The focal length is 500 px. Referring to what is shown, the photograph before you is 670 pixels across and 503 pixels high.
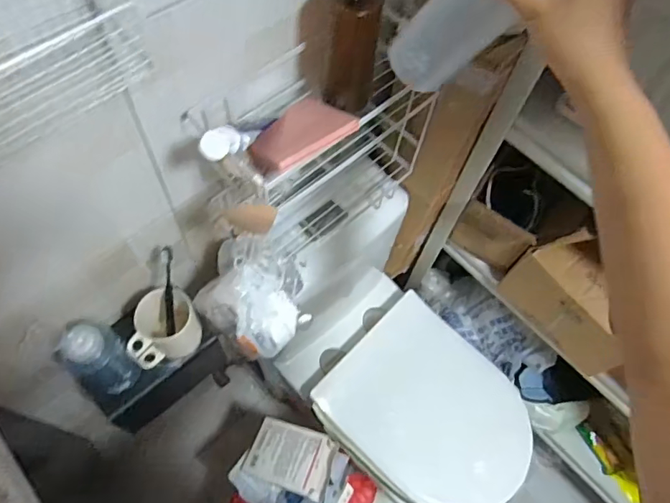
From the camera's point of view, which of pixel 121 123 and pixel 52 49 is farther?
pixel 121 123

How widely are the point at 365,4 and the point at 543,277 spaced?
569 millimetres

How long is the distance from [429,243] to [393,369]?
0.295m

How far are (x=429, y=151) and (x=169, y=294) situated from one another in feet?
1.530

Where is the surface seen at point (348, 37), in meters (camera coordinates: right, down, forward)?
(0.016, -0.251, 0.588)

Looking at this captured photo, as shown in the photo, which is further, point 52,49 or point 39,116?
point 39,116

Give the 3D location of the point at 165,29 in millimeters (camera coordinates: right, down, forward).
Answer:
(-173, -226, 508)

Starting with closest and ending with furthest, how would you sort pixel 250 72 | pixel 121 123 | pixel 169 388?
pixel 121 123, pixel 250 72, pixel 169 388

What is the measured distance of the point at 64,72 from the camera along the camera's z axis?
46.9 cm

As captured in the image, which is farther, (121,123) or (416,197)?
(416,197)

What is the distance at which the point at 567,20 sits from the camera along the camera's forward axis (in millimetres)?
362

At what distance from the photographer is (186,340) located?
0.775 m

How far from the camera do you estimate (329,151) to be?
0.615 metres

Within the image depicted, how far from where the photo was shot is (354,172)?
0.914 metres

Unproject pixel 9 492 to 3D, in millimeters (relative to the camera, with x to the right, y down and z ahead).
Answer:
(-393, 291, 594)

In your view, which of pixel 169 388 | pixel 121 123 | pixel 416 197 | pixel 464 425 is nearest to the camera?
pixel 121 123

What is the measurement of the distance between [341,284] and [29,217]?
667mm

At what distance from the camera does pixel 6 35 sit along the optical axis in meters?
0.402

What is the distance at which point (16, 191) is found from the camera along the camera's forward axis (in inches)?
21.20

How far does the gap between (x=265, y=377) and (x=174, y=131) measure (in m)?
0.949

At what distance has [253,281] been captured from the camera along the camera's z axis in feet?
2.330

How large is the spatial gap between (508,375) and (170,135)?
0.905 metres

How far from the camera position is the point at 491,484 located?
3.370ft
